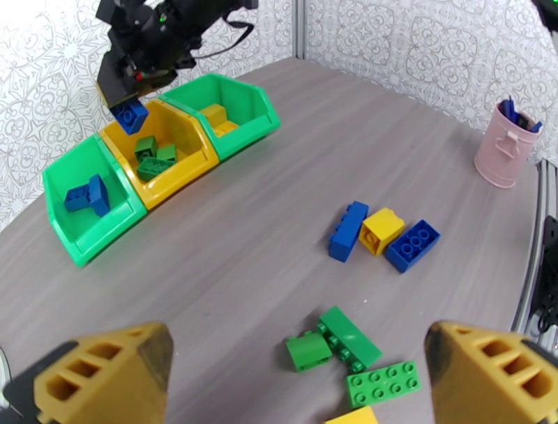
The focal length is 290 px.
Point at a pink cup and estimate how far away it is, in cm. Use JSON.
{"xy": [502, 155], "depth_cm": 35.6}
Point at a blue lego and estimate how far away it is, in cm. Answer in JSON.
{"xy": [417, 240], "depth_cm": 30.6}
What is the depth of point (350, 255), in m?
0.318
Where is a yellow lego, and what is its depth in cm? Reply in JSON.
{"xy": [382, 227], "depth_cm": 30.6}
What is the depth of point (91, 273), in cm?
29.6
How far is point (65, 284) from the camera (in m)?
0.280
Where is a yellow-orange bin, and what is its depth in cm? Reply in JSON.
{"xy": [171, 125], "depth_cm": 42.6}
